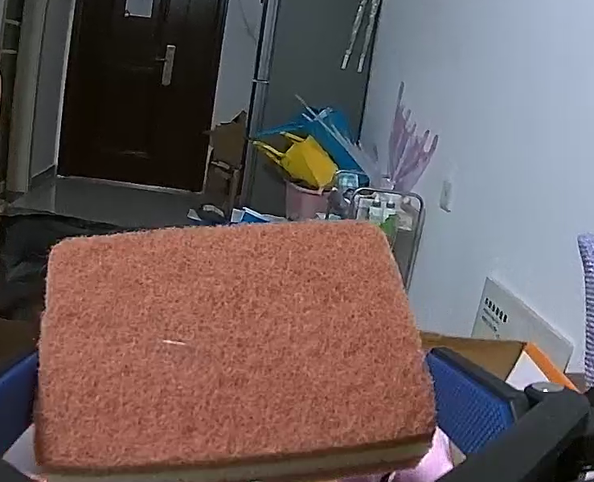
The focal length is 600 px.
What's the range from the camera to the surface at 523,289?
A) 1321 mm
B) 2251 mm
A

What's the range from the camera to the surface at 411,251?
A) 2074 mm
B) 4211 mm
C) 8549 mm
A

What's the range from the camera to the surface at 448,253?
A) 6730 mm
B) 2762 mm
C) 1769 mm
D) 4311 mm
C

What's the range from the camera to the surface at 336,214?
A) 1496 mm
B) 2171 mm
B

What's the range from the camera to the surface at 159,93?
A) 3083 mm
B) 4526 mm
B

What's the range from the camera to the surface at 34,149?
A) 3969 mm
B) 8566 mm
A

